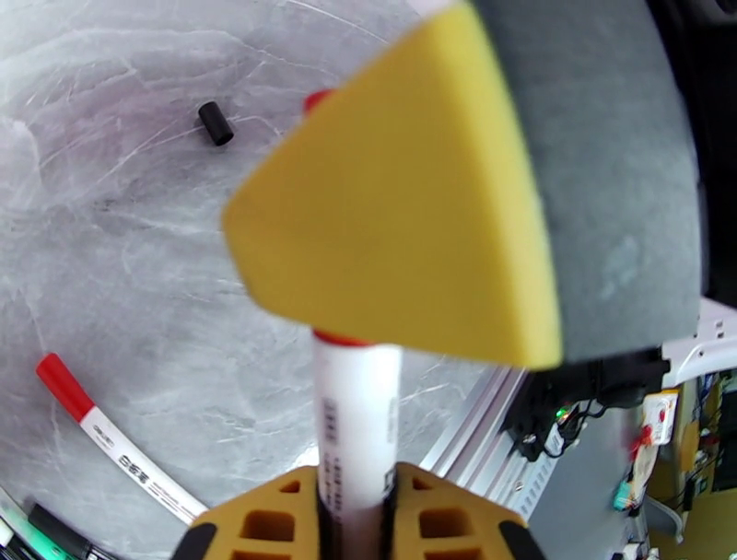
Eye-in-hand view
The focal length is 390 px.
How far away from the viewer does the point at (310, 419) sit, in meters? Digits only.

0.236

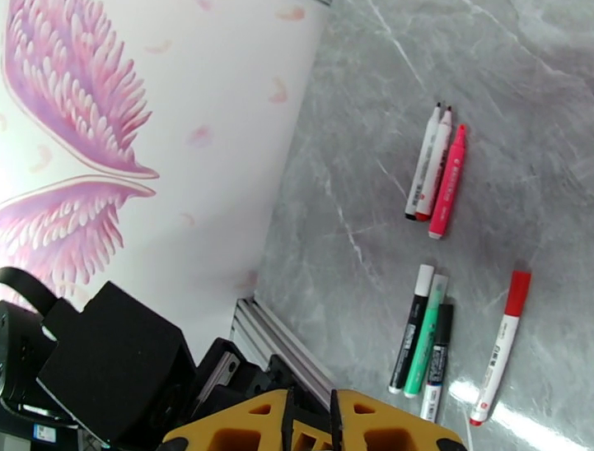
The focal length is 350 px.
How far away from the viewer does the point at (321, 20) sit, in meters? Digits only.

0.697

